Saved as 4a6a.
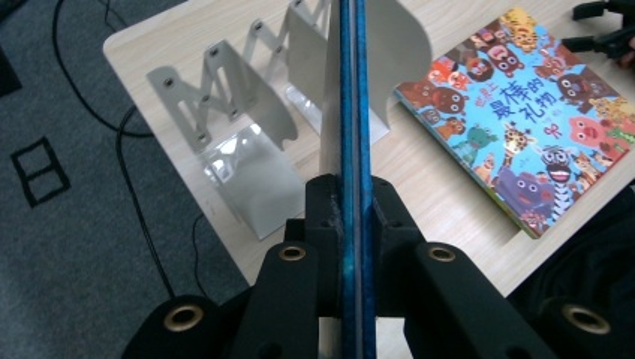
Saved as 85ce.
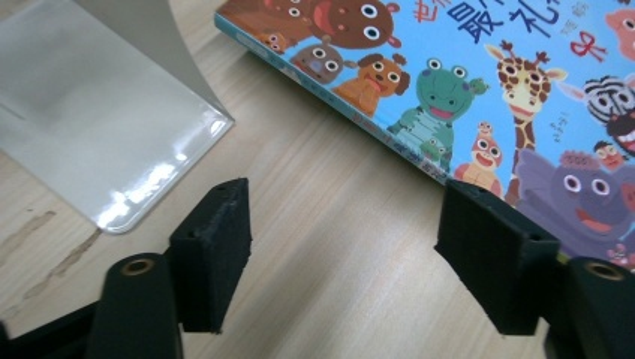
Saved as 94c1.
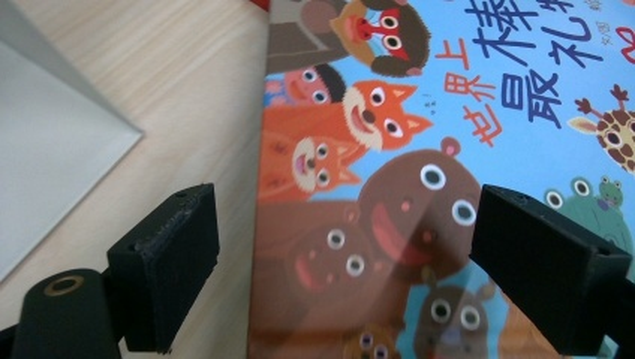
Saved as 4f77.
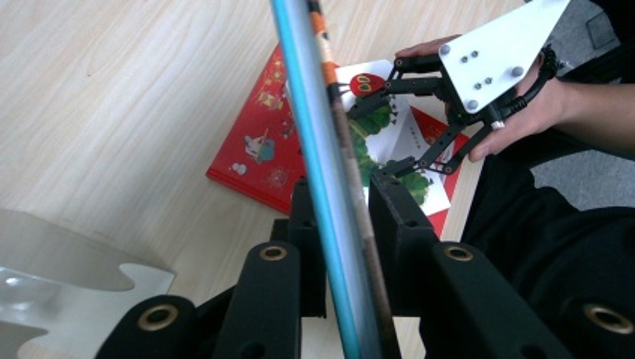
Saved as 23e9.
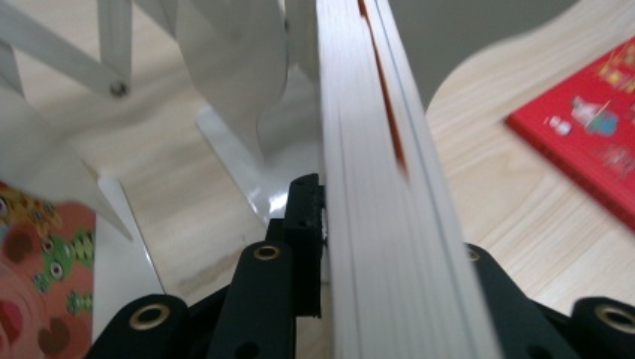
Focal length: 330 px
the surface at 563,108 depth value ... 22.1 cm.
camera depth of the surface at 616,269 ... 17.6 cm.
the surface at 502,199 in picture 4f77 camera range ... 46.7 cm.
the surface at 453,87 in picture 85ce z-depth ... 17.1 cm.
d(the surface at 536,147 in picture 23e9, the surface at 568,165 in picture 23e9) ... 2.1 cm.
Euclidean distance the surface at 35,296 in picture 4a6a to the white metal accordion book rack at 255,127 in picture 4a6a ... 95.8 cm.
